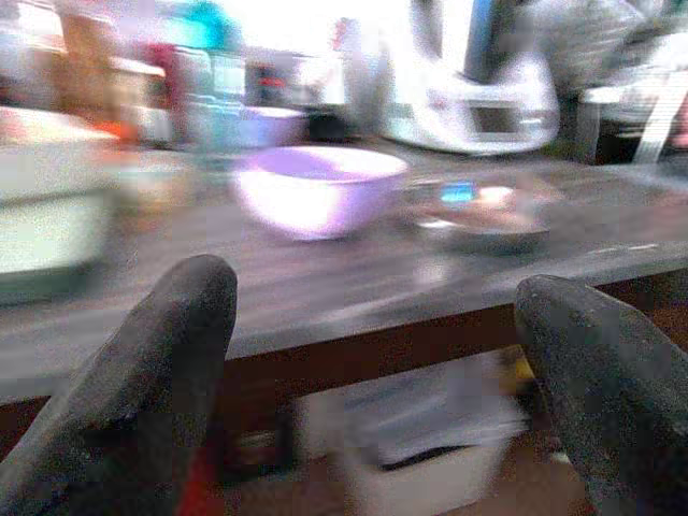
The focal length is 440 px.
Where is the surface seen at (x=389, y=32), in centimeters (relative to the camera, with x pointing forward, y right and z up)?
(77.5, 7.8, 40.7)

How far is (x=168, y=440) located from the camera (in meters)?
0.067

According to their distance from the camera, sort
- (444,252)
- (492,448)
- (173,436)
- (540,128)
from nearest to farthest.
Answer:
(173,436) → (444,252) → (540,128) → (492,448)

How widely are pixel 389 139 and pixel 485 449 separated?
66.6 centimetres

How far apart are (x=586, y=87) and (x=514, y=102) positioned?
10.60 inches

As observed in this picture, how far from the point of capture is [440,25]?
2.513 feet

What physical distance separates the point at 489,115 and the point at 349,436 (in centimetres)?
63.2

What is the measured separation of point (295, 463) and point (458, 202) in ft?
2.626

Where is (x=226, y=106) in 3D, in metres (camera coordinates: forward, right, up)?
(0.527, -0.146, 0.186)

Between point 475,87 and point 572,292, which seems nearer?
point 572,292

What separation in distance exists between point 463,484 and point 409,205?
0.749 meters

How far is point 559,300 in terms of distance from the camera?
85 millimetres

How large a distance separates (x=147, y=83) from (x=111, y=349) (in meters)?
0.763

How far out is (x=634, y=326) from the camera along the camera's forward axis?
7.2 cm

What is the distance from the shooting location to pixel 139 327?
0.070m

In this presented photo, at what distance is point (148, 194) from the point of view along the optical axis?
16.80 inches

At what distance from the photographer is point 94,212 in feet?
1.251

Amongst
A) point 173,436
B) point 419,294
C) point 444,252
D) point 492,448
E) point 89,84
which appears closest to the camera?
point 173,436

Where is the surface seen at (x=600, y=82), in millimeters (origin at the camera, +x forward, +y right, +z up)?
(914, 539, 377)

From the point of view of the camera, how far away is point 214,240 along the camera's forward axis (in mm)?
389

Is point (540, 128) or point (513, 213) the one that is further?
point (540, 128)

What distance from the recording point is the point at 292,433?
1.008 m
